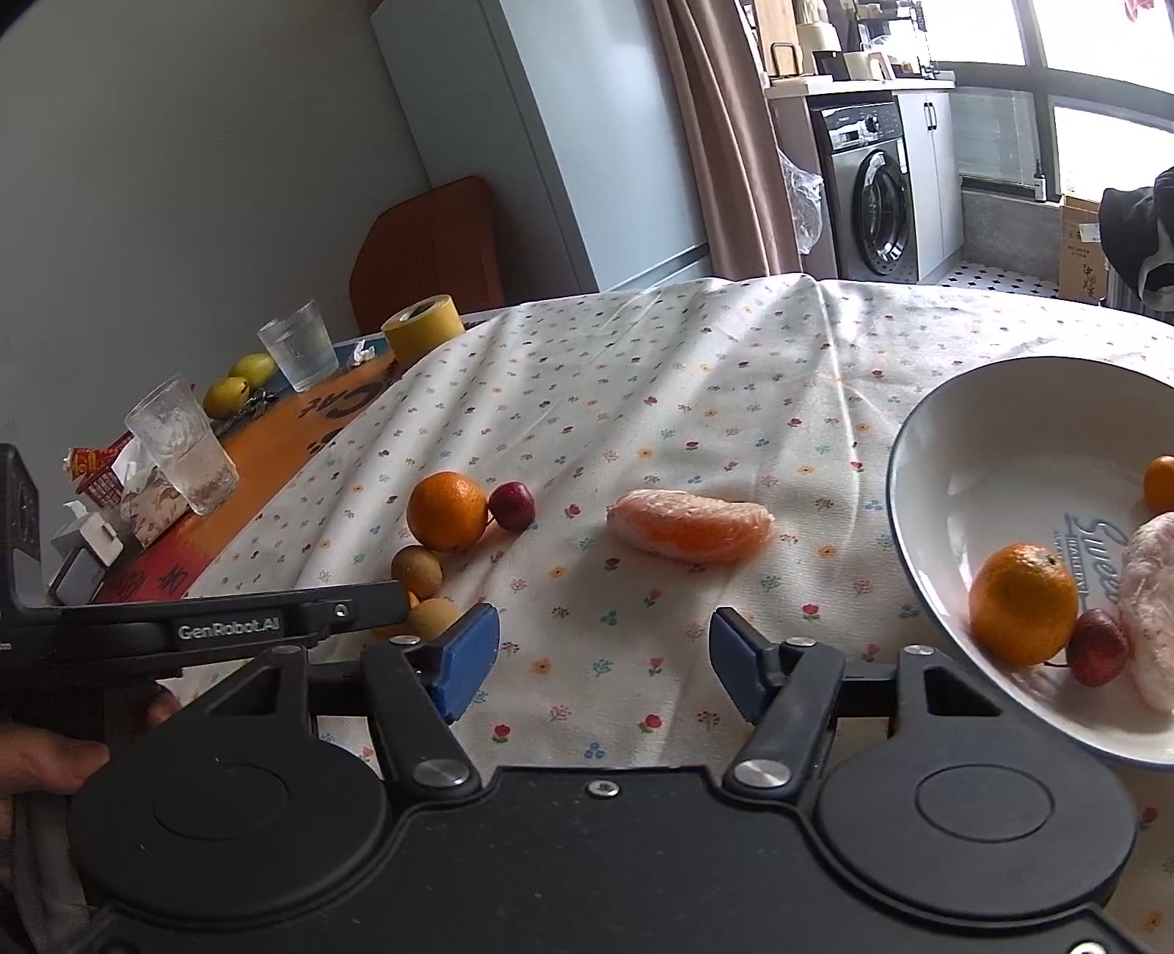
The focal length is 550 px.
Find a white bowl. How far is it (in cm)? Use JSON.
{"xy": [1025, 448], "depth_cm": 19.7}
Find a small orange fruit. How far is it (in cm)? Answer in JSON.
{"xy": [1025, 601], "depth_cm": 12.6}
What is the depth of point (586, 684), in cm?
19.7
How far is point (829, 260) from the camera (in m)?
1.428
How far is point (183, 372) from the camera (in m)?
0.977
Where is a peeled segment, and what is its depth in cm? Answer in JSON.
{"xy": [674, 525], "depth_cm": 22.2}
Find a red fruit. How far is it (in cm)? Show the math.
Location: (511, 505)
Edges: (499, 486), (528, 527)
Size in pixels = √((528 - 499)² + (527 - 486)²) = 50 px
Actual size ≈ 2.5 cm
Distance from the camera = focal length × actual size / size in pixels = 550 × 2.5 / 50 = 27.5 cm
